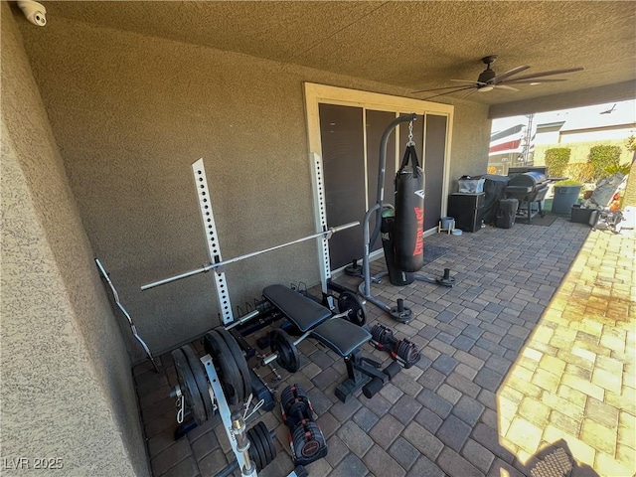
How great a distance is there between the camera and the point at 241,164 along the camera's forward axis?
8.02 feet

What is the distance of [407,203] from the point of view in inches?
95.2

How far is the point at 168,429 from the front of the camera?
1.65 metres

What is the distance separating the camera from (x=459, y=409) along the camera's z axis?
1641 mm

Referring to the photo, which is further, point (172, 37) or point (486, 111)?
point (486, 111)

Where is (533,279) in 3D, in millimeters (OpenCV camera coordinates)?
(2744, 526, 3166)

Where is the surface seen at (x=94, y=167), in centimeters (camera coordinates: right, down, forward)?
(-160, -51, 178)

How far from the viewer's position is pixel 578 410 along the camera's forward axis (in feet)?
5.24

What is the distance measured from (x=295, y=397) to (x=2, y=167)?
1.66m

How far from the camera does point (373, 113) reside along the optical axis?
3557mm

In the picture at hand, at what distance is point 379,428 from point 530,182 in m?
5.91

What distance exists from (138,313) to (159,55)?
81.6 inches

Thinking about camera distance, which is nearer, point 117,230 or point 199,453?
point 199,453

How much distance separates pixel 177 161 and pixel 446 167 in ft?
16.1

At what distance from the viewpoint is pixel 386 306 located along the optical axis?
273 cm

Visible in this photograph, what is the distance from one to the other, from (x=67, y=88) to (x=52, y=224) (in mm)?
1397

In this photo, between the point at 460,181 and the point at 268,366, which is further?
the point at 460,181

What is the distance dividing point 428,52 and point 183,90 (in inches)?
91.3

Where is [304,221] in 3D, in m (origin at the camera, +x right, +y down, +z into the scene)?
(-0.16, -0.21, 3.05)

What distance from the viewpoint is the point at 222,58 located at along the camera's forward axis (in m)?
2.16

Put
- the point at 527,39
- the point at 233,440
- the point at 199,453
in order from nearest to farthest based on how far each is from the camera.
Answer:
the point at 233,440, the point at 199,453, the point at 527,39

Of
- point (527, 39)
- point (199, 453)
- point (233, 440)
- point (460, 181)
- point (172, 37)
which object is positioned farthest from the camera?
point (460, 181)

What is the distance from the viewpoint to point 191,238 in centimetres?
226
